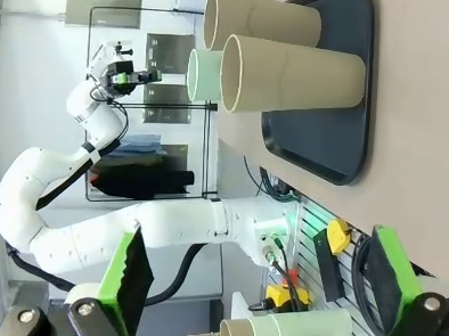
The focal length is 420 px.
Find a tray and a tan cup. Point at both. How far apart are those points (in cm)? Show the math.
Tray: pixel (324, 141), depth: about 57.2 cm
Tan cup: pixel (230, 13), depth: about 55.0 cm
Offset across the image: about 21.8 cm
Depth offset = 57.2 - 55.0 = 2.2 cm
Total distance = sqrt(offset across the image^2 + depth offset^2) = sqrt(21.8^2 + 2.2^2) = 21.9 cm
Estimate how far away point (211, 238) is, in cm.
98.4
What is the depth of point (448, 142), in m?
0.348
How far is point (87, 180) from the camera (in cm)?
408.2
